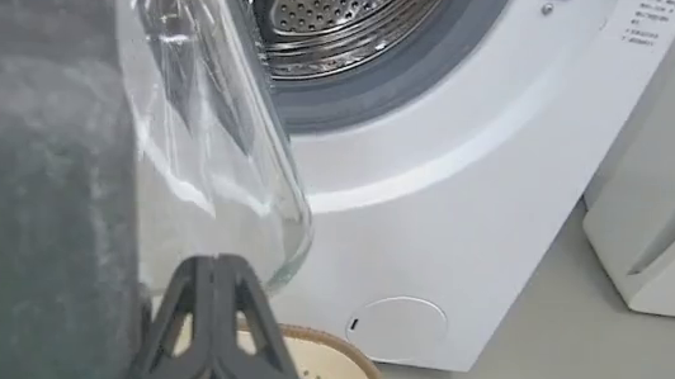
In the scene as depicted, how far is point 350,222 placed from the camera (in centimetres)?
62.2

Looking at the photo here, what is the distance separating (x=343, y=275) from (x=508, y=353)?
1.078 ft

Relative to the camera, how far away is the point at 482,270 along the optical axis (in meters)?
0.674

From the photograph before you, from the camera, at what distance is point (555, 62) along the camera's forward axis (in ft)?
1.840

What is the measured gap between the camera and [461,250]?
657 mm

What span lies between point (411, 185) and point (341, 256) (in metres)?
0.105

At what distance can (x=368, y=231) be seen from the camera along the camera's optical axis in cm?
63.0

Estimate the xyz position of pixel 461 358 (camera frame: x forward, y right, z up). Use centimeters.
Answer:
(76.1, 14.4, -20.2)

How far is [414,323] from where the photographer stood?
0.719 metres

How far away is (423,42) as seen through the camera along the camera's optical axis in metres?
0.560

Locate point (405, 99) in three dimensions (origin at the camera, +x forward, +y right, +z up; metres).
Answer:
(0.572, 0.056, 0.079)

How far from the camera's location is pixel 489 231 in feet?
2.108

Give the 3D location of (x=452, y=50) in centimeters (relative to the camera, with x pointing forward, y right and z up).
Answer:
(55.0, 9.2, 11.6)

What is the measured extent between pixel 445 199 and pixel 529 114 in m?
0.105

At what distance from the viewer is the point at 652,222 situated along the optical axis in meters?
0.969

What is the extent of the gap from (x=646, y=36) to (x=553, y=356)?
0.495 m
